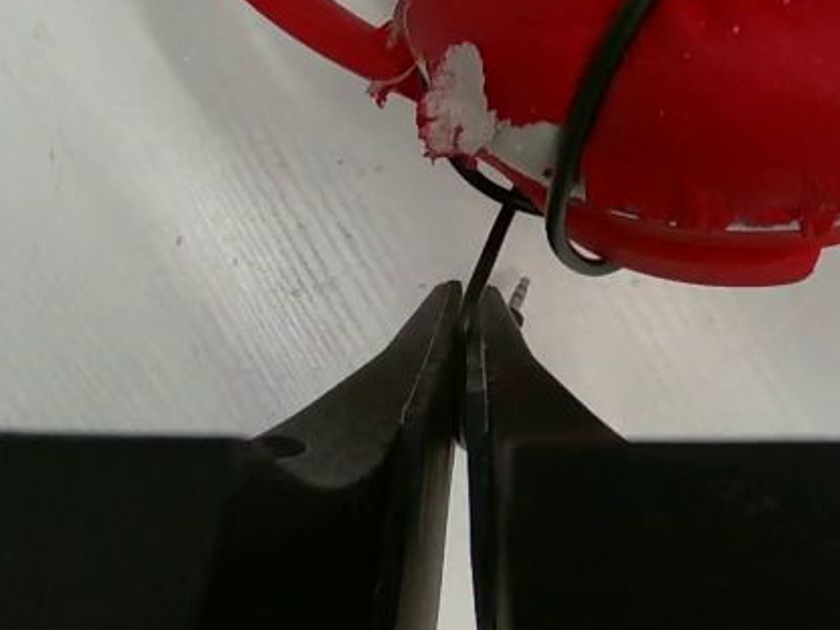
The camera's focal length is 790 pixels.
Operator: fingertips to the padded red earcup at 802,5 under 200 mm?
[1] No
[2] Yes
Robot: [2]
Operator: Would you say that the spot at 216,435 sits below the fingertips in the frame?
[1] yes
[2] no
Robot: [1]
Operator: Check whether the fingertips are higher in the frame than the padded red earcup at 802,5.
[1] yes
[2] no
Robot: [2]
